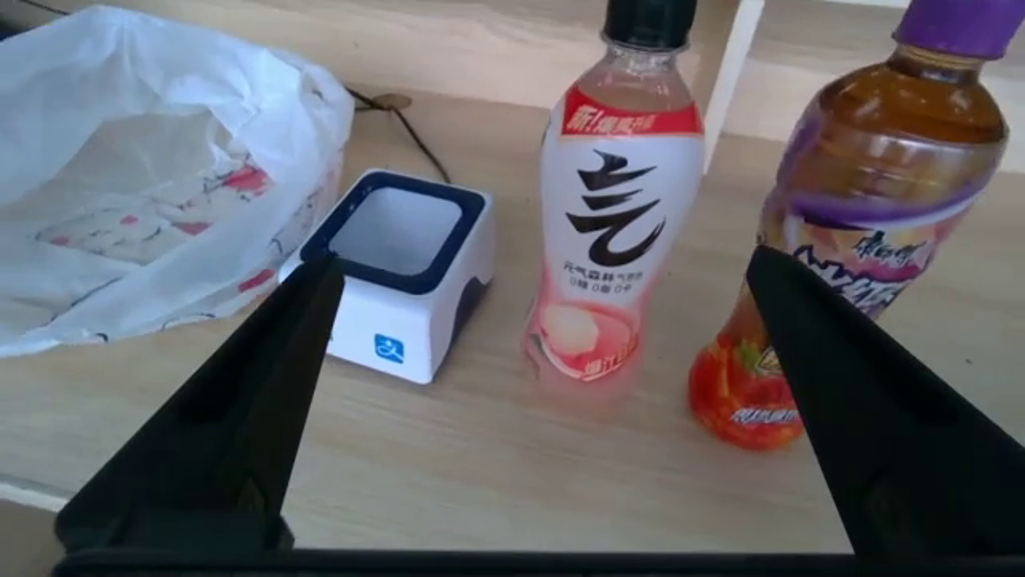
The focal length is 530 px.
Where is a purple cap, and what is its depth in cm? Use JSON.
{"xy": [961, 26], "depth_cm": 16.2}
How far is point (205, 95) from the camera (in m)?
0.482
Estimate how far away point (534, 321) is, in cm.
27.6
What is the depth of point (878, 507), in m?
0.082
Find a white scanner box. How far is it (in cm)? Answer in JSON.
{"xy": [397, 273], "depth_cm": 29.4}
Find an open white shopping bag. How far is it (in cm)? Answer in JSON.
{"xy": [144, 177], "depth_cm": 46.5}
